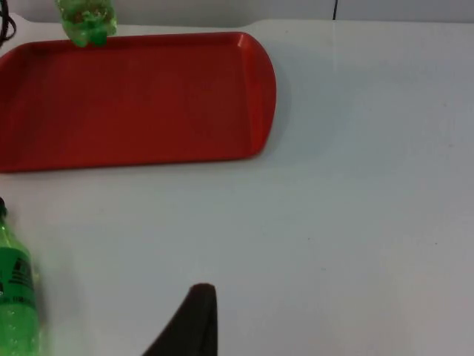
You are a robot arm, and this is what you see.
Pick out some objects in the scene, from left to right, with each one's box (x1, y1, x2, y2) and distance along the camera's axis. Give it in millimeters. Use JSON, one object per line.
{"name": "red tray", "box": [0, 33, 276, 172], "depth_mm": 604}
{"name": "green plastic bottle", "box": [56, 0, 117, 47], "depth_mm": 538}

